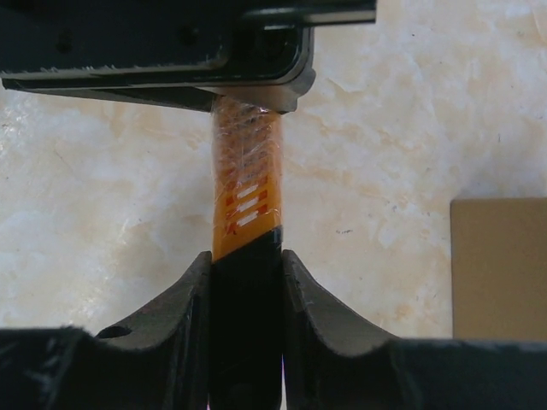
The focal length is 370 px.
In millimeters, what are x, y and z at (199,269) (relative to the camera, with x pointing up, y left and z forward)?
(-21, 24, 117)

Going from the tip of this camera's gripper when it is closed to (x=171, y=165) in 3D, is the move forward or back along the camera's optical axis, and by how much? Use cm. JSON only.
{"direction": "forward", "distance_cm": 7.1}

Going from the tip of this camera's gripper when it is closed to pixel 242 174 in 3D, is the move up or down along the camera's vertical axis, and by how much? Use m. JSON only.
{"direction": "up", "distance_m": 0.032}

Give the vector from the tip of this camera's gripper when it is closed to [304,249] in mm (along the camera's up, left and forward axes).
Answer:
(-8, -30, 95)

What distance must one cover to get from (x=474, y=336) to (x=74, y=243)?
26.4 cm

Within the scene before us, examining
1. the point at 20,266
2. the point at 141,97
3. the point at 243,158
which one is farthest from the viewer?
the point at 20,266

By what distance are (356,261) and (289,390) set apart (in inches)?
6.60

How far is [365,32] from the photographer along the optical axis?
25.5 cm

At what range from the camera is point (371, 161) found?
0.841ft

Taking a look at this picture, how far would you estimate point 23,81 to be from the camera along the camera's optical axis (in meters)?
0.073

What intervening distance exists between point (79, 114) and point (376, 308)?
22.6 cm

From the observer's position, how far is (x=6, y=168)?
196mm

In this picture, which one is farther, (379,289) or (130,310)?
(379,289)

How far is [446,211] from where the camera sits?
0.273 m

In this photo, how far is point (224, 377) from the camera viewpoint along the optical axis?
0.112 meters

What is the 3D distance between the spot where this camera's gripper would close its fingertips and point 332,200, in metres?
0.114

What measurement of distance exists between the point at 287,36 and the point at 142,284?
0.193m

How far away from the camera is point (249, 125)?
127 millimetres

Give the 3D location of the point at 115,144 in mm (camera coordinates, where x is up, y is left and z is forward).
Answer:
(35, 92, 211)

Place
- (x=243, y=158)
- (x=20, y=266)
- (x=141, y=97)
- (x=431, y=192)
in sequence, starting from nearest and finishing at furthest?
(x=141, y=97)
(x=243, y=158)
(x=20, y=266)
(x=431, y=192)

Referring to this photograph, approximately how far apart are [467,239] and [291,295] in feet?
0.677

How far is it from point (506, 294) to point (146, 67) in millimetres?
251

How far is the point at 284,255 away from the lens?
0.134 meters

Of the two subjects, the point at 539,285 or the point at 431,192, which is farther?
the point at 431,192

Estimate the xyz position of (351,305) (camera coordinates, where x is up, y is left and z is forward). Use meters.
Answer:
(-0.068, -0.053, 0.253)

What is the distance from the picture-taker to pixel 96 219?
0.208m
